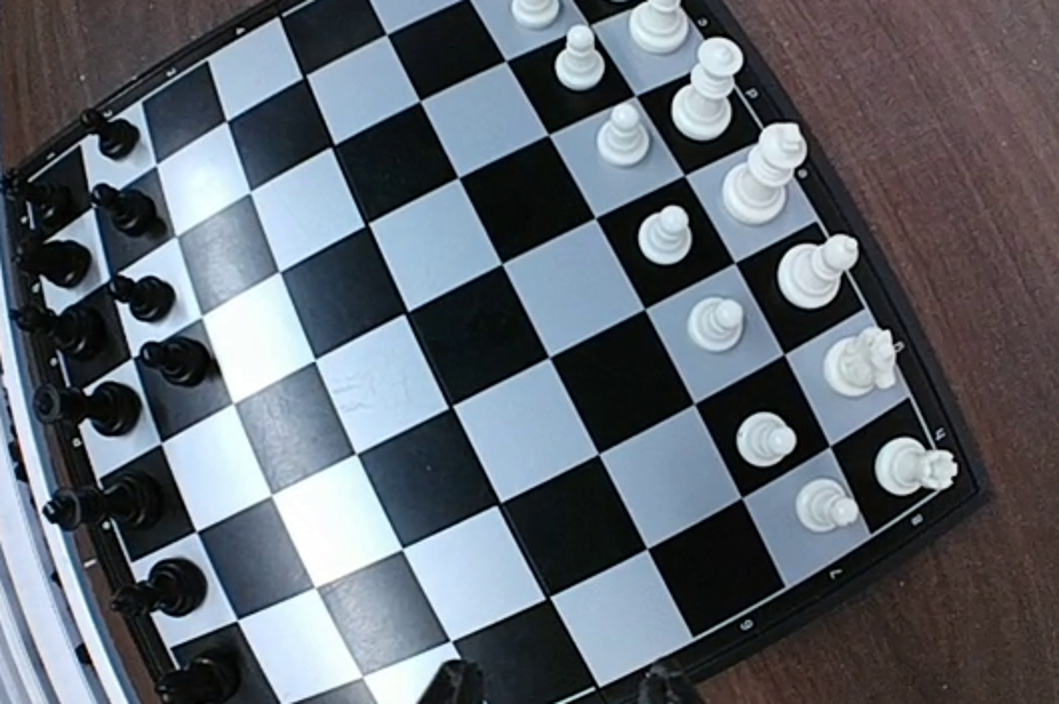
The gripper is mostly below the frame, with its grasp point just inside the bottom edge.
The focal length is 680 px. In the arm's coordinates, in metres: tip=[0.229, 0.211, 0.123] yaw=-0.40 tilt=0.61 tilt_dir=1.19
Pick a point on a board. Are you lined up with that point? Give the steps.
Board: at (455, 441)
Spot straight below the gripper: (563, 579)
Error right in the picture ≈ -0.031 m
Error up in the picture ≈ 0.041 m
Picture right, in the arm's axes = (cos(yaw), sin(yaw)) = (cos(-0.40), sin(-0.40)) = (0.921, -0.389)
Picture up, in the arm's axes = (-sin(yaw), cos(yaw)) = (0.389, 0.921)
Move = error right * picture right + error up * picture up = -0.031 * (0.921, -0.389) + 0.041 * (0.389, 0.921) = (-0.013, 0.050) m
Target = tip + move = (0.229, 0.211) + (-0.013, 0.050) = (0.216, 0.261) m
Distance to move = sqrt((-0.013)^2 + 0.050^2) = 0.052 m
Lined up (within 0.02 m)? 0.052 >= 0.02, so no
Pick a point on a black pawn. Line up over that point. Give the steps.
Black pawn: at (119, 135)
Spot straight below the gripper: (563, 579)
Error right in the picture ≈ -0.162 m
Error up in the picture ≈ 0.149 m
Picture right, in the arm's axes = (cos(yaw), sin(yaw)) = (cos(-0.40), sin(-0.40)) = (0.921, -0.389)
Picture up, in the arm's axes = (-sin(yaw), cos(yaw)) = (0.389, 0.921)
Move = error right * picture right + error up * picture up = -0.162 * (0.921, -0.389) + 0.149 * (0.389, 0.921) = (-0.091, 0.200) m
Target = tip + move = (0.229, 0.211) + (-0.091, 0.200) = (0.138, 0.411) m
Distance to move = sqrt((-0.091)^2 + 0.200^2) = 0.220 m
Already lined up (within 0.02 m)? 0.220 >= 0.02, so no
